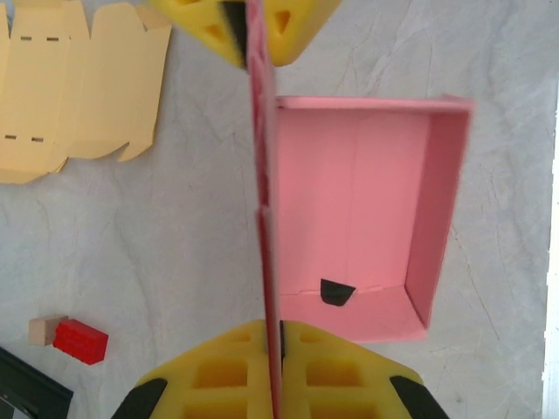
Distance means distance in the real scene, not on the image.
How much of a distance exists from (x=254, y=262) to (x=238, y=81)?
19.3cm

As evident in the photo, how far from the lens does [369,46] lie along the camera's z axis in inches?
12.49

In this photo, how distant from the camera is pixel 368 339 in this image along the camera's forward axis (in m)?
0.215

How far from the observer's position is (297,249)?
22.0 centimetres

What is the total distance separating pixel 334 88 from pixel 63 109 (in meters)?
0.377

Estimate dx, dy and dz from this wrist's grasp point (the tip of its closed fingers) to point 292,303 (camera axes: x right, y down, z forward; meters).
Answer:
(0.011, 0.026, 0.135)

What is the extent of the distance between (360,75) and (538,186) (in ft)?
0.568

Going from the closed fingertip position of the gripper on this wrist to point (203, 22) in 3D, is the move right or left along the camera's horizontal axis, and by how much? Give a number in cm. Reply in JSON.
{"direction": "left", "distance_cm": 2.0}

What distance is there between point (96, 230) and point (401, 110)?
0.391m

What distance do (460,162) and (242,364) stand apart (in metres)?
0.165

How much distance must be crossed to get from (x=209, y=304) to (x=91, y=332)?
0.542 ft

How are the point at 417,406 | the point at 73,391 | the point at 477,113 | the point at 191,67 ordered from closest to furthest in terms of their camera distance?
1. the point at 417,406
2. the point at 477,113
3. the point at 191,67
4. the point at 73,391

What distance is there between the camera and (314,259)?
0.226 m

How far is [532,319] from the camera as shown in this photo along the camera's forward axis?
0.834ft

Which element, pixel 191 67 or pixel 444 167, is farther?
pixel 191 67

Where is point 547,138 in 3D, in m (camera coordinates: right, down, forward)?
(0.209, -0.055, 0.260)

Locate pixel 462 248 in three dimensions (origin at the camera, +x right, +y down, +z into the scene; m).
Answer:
(0.152, 0.030, 0.275)

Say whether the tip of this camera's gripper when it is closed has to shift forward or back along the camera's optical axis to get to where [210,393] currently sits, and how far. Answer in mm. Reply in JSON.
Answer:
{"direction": "back", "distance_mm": 36}

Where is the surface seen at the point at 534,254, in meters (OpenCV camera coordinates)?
(0.197, 0.033, 0.257)

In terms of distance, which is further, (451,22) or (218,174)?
(218,174)

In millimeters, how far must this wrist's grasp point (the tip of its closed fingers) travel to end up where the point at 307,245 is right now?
130

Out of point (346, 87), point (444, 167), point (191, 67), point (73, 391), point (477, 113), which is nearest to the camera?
point (444, 167)

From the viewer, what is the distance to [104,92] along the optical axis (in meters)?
0.441

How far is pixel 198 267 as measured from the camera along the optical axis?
1.207ft

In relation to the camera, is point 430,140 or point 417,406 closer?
point 417,406

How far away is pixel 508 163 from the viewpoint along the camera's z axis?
0.268 m

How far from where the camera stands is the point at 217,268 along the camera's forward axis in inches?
14.15
